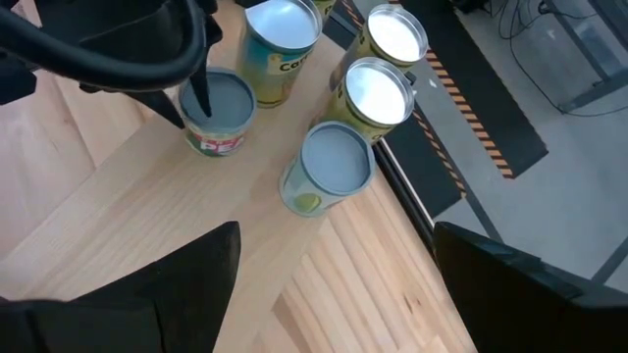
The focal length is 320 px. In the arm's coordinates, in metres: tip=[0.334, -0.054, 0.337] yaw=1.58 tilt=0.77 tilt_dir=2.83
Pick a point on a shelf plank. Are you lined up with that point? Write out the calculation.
Shelf plank: pixel (118, 196)
Spot straight below the gripper: (258, 274)
Error right in the image ~ -0.126 m
Error up in the image ~ 0.061 m
Image right, in the arm's axes = (cos(yaw), sin(yaw)) = (cos(1.58), sin(1.58)) = (-0.009, 1.000)
Image up, in the arm's axes = (-sin(yaw), cos(yaw)) = (-1.000, -0.009)
Move = error right * image right + error up * image up = -0.126 * (-0.009, 1.000) + 0.061 * (-1.000, -0.009) = (-0.060, -0.127) m
Goal = tip + move = (0.334, -0.054) + (-0.060, -0.127) = (0.274, -0.181) m
Distance to move = sqrt((-0.060)**2 + (-0.127)**2) = 0.140 m
Lined up (within 0.02 m)? 0.140 >= 0.02, so no
